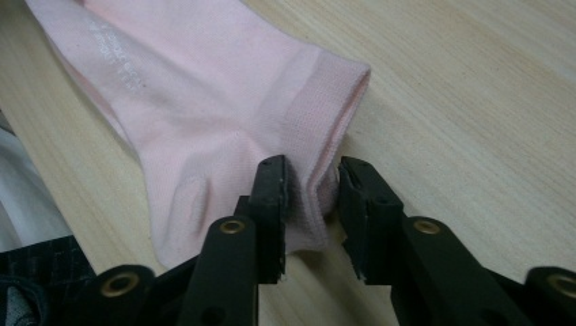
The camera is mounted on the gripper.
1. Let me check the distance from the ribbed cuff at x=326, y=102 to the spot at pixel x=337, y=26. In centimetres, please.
approx. 6.6 cm
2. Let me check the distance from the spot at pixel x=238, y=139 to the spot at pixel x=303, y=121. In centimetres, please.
approx. 2.5 cm
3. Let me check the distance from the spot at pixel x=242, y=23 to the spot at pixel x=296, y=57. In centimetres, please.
approx. 3.6 cm
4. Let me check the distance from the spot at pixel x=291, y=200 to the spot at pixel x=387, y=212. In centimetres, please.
approx. 3.1 cm
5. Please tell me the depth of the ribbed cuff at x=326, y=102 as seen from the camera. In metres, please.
approx. 0.087 m
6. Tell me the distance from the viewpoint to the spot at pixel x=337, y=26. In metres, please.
approx. 0.135 m
